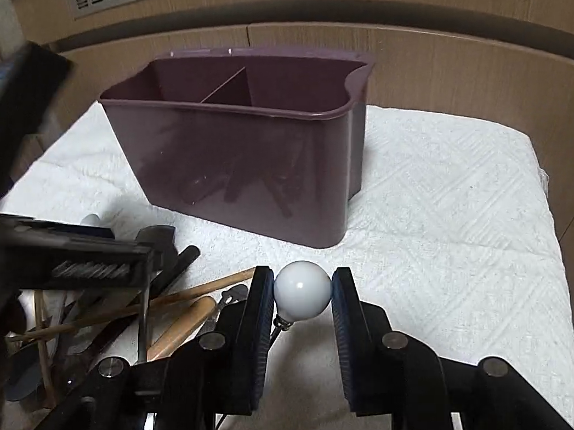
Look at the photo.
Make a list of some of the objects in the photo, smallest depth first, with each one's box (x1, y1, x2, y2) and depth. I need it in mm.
purple plastic bin: [100, 47, 373, 248], 174 mm
wooden stick: [147, 296, 217, 362], 190 mm
wooden stick: [9, 267, 255, 341], 203 mm

